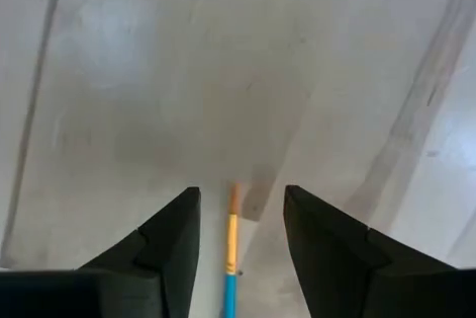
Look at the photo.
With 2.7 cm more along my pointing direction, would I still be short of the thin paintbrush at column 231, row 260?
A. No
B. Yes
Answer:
A
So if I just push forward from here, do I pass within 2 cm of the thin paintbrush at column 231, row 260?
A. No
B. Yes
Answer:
A
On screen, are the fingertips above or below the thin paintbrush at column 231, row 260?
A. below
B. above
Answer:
B
